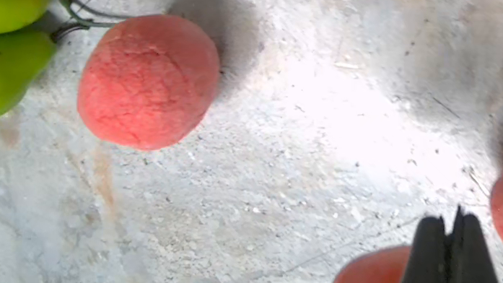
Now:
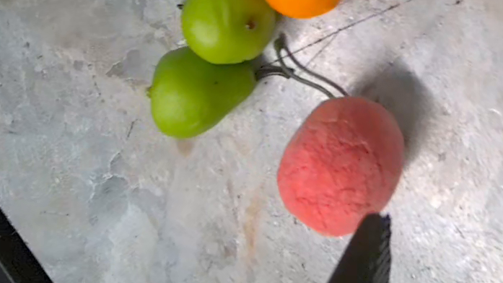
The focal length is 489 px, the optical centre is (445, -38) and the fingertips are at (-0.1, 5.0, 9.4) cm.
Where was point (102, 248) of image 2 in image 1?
out of view
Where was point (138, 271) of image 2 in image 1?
[8, 275]
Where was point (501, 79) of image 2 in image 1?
out of view
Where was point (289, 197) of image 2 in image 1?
[92, 123]
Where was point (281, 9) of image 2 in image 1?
out of view
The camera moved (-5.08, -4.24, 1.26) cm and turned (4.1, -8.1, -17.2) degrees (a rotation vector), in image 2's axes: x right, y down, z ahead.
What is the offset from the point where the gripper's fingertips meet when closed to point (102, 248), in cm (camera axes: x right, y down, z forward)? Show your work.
In image 1: out of view, so can't triangulate
Estimated depth ≈ 21.2 cm
Right of the camera ≈ -15.0 cm
Down from the camera ≈ 11.7 cm
From the fingertips = (right, down, depth) − fingertips = (-15.0, 11.7, 21.2) − (-0.1, 5.0, 9.4) = (-14.9, 6.7, 11.8) cm
If I closed now, would that point be between the fingertips? no
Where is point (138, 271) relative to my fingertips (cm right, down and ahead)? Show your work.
In image 1: (8, 275)
Lens distortion: small
Corrected for the turn = (8, 275) rotated by (-4.1, 8.1, 17.2) degrees = (37, 161)
Disparity in y = 161 − 271 = -110 px
Pixels from centre = 161 − (-38) = 199 px
Depth = (focal length × move down − pixels from centre × move ahead) / disparity = (489 × (-4.24) − 199 × 1.26) / (-110) = (-2073.36 − 250.74) / (-110) = -2324.1 / (-110) = 21.1 cm
Right of the camera ≈ -13.4 cm
Down from the camera ≈ 12.5 cm
From the fingertips = (right, down, depth) − fingertips = (-13.4, 12.5, 21.1) − (-0.1, 5.0, 9.4) = (-13.3, 7.5, 11.7) cm
If I closed now, would that point be between the fingertips? no
